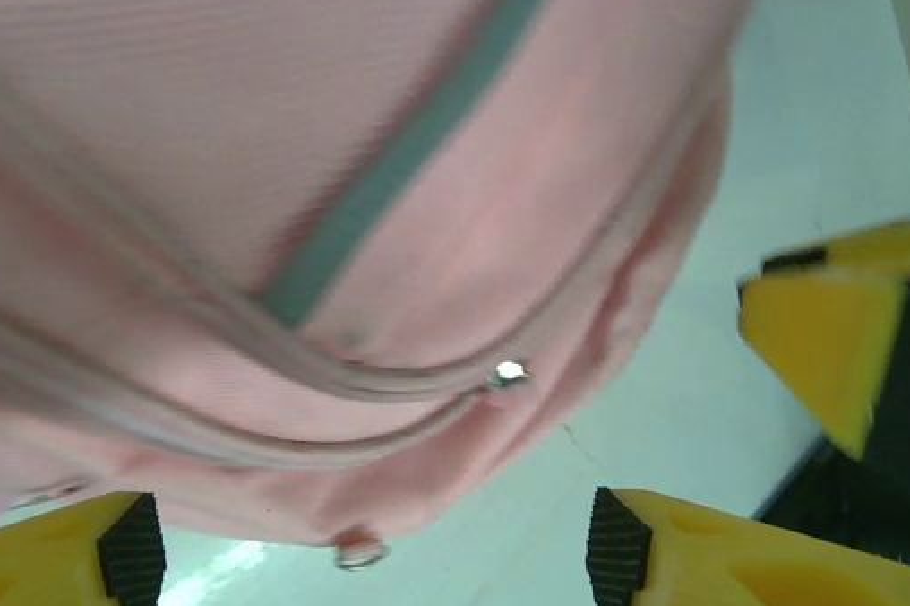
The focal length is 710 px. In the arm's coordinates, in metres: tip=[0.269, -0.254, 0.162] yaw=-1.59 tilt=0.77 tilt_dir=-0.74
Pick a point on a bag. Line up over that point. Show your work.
Bag: at (246, 176)
Going straight down, the gripper lands at: (222, 463)
Gap right in the picture ≈ -0.007 m (as if seen from straight overhead; perspective puts the point's pixel right of the landing spot)
Gap up in the picture ≈ 0.052 m
Picture right, in the arm's axes = (cos(yaw), sin(yaw)) = (cos(-1.59), sin(-1.59)) = (-0.019, -1.000)
Picture up, in the arm's axes = (-sin(yaw), cos(yaw)) = (1.000, -0.019)
Move = gap right · picture right + gap up · picture up = -0.007 · (-0.019, -1.000) + 0.052 · (1.000, -0.019) = (0.052, 0.006) m
Target = tip + move = (0.269, -0.254) + (0.052, 0.006) = (0.321, -0.248) m
Length of the move = √(0.052² + 0.006²) = 0.052 m
Lined up to begin with (within 0.02 m)? 0.052 ≥ 0.02, so no
